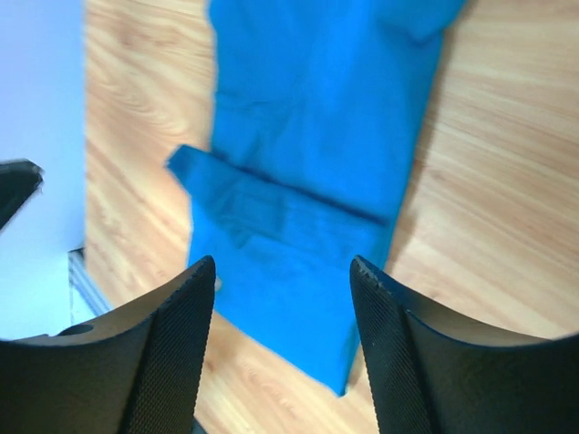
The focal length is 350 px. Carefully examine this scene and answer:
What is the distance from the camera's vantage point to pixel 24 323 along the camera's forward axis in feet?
2.23

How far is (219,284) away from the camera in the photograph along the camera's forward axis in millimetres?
338

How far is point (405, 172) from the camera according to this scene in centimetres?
20.2

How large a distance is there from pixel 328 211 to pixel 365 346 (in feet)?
0.42

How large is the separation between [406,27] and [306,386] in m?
0.29

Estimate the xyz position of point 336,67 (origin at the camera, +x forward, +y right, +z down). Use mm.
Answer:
(205, 28, -87)

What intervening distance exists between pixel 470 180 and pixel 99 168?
1.613 ft

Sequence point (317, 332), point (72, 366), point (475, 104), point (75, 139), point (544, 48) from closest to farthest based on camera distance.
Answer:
point (72, 366), point (544, 48), point (475, 104), point (317, 332), point (75, 139)

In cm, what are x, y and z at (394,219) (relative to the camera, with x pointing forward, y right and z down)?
(21.6, 6.4, 0.1)

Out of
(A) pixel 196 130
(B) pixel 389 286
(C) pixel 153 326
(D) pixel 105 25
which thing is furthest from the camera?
(D) pixel 105 25

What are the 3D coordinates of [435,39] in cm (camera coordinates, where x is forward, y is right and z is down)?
(17.7, 7.4, -9.0)

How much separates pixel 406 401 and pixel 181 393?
0.191 ft

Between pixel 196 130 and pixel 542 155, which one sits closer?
pixel 542 155

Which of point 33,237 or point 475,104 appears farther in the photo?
point 33,237

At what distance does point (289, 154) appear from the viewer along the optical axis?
251mm

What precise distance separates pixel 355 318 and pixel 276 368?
0.14 meters

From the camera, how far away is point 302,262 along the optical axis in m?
0.27

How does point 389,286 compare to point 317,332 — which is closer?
point 389,286

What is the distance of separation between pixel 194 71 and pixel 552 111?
0.28 meters

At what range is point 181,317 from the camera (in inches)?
3.76

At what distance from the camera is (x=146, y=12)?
1.160ft

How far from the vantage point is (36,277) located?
2.113 feet

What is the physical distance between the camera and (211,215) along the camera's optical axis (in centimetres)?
29.8
